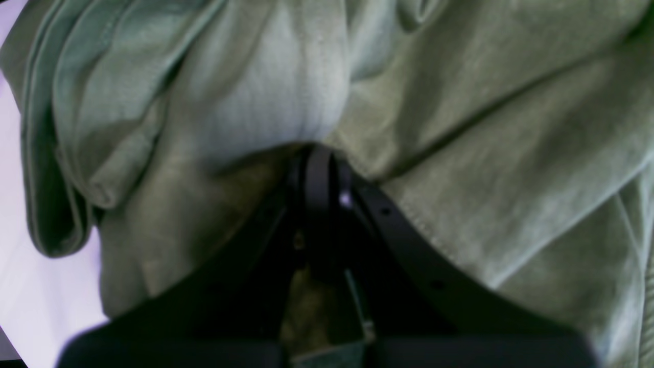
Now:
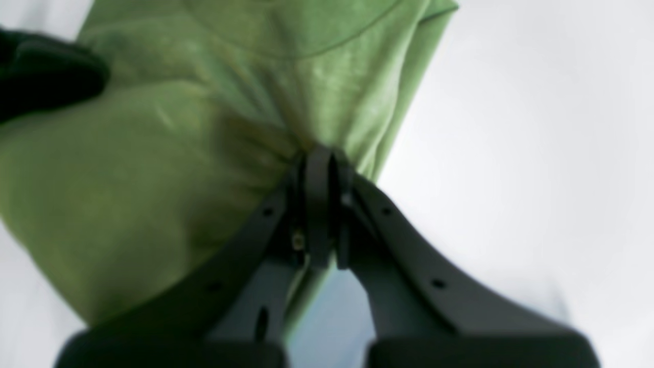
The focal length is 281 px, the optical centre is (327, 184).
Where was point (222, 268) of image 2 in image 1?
on the gripper
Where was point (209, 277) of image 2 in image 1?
on the gripper
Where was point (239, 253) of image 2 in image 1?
on the gripper
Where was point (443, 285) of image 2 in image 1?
on the gripper
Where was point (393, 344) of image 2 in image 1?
on the gripper
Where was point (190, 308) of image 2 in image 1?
on the gripper
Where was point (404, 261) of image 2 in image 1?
on the gripper
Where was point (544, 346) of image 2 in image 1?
on the gripper
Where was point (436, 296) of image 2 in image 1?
on the gripper
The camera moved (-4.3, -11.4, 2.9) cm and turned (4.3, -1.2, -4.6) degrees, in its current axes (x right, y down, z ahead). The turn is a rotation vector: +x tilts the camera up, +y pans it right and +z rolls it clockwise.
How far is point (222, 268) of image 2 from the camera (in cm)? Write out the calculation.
Match in image 1: it moves with the camera, so can't triangulate
Depth: about 6.4 cm
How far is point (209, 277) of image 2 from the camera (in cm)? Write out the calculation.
Match in image 1: it moves with the camera, so can't triangulate
Depth: about 6.2 cm
